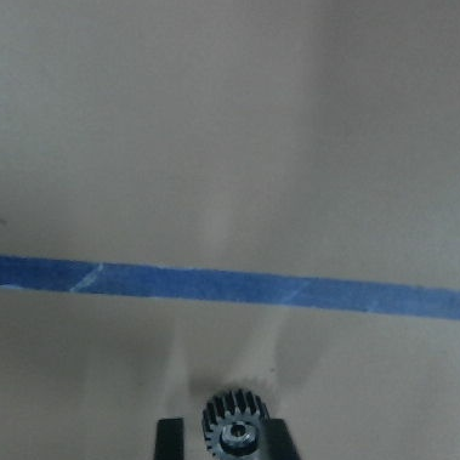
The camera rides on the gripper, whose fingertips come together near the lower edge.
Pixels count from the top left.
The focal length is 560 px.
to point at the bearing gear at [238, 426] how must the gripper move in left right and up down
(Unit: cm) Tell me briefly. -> Correction is 0.6 centimeters to the right and 0.2 centimeters up.
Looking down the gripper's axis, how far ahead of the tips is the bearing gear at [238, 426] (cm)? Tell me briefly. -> 1.5 centimeters ahead.
